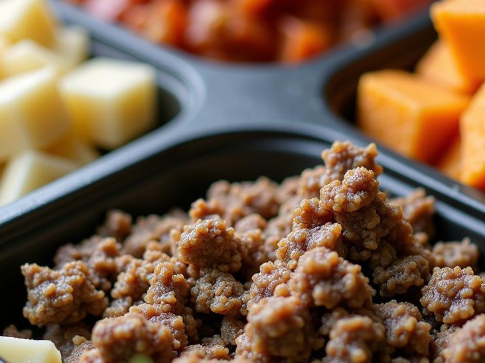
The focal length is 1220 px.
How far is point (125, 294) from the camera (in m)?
0.210
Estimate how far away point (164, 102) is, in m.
0.277
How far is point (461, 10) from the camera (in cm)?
24.6
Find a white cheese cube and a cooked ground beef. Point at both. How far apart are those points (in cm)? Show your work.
White cheese cube: pixel (111, 101), depth ≈ 26.3 cm
Cooked ground beef: pixel (342, 351), depth ≈ 18.5 cm
Offset in the image plane ≈ 6.8 cm
Depth offset = 26.3 - 18.5 = 7.8 cm
Distance = sqrt(offset in the image plane^2 + depth offset^2) = sqrt(6.8^2 + 7.8^2) = 10.3 cm
